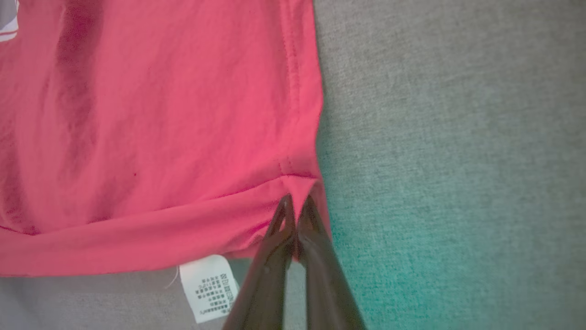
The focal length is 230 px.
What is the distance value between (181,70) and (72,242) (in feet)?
0.475

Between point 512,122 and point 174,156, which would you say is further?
point 174,156

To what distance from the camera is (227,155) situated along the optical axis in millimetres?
124

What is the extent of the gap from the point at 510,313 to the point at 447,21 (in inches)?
5.11

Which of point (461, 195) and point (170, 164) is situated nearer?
point (461, 195)

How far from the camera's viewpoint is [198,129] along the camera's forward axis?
13.0 centimetres

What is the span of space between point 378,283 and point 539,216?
0.234 feet

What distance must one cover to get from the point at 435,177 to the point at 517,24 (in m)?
0.072

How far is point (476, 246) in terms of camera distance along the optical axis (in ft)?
0.309

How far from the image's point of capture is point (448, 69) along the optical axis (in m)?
0.095

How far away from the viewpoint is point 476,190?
93mm

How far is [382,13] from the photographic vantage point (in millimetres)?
103

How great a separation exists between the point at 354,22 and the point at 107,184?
0.586 feet

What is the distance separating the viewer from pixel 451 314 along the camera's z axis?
0.327 feet

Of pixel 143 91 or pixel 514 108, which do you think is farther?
pixel 143 91

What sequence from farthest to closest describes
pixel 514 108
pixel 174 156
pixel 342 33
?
pixel 174 156 → pixel 342 33 → pixel 514 108

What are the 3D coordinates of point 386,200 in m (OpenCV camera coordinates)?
(0.043, 0.008, 0.104)

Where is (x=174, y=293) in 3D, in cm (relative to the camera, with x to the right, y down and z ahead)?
(-7.8, 7.2, 14.6)

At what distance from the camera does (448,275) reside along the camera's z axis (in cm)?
9.8

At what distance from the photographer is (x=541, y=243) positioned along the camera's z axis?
8.7 centimetres

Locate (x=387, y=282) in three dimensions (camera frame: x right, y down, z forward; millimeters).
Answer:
(45, 47, 106)

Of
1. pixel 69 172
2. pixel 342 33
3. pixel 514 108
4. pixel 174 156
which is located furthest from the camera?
pixel 69 172

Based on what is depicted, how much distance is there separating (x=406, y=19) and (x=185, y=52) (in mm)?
121
